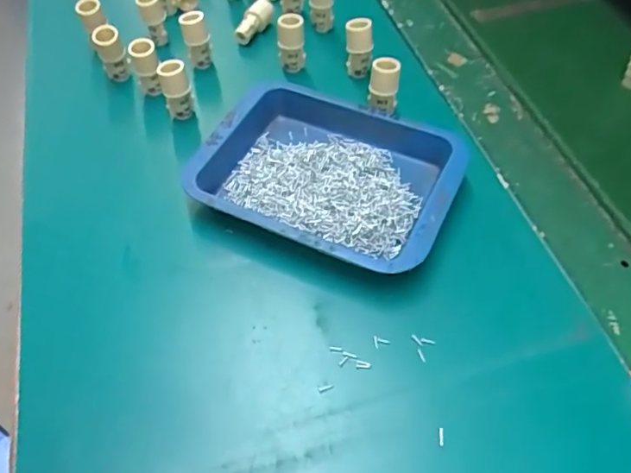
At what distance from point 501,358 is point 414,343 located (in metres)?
0.046

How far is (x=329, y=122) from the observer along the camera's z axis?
0.388 metres

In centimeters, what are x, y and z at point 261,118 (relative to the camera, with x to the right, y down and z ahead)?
(-3.8, -8.4, 38.9)

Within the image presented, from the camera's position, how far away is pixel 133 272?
33.7 centimetres

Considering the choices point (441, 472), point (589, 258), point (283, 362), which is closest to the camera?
point (441, 472)

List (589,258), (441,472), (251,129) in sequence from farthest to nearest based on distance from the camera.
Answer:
1. (251,129)
2. (589,258)
3. (441,472)

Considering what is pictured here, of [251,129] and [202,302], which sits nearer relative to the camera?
[202,302]

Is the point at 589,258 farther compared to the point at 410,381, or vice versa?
the point at 589,258

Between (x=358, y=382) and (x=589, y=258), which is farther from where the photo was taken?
(x=589, y=258)

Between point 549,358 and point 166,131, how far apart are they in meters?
0.299

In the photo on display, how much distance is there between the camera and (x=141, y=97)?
0.419m

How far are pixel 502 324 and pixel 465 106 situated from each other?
0.575 feet

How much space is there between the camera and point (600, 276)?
0.320m

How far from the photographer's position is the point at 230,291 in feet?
1.058

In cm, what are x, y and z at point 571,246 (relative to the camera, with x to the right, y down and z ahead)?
(15.2, 0.6, 33.0)

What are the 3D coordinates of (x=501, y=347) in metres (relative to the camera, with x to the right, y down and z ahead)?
(0.100, 0.059, 0.296)

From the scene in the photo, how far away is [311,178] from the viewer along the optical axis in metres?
0.353

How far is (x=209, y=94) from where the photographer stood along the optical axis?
1.445 ft

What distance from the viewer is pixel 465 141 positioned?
37.5 cm

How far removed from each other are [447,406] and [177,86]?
271 millimetres

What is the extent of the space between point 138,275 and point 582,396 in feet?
0.844

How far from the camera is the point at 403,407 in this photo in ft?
0.912

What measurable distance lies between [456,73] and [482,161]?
0.099 m
